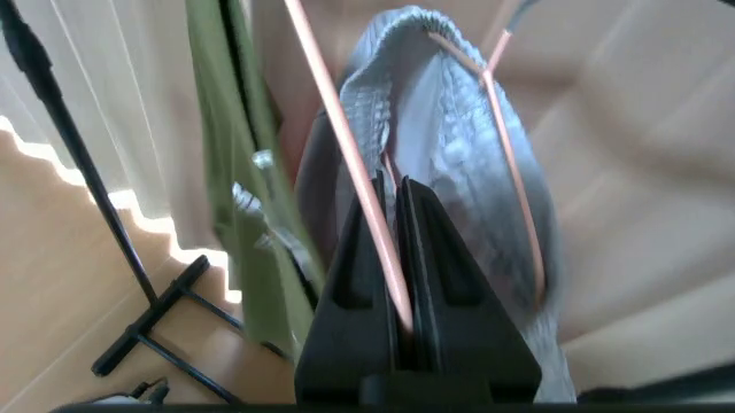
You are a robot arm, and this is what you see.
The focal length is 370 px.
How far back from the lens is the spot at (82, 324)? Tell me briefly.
Around 97.6 centimeters.
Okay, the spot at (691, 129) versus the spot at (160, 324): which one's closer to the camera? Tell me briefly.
That's the spot at (691, 129).
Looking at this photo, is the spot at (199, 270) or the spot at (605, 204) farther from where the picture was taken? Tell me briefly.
The farther one is the spot at (199, 270).
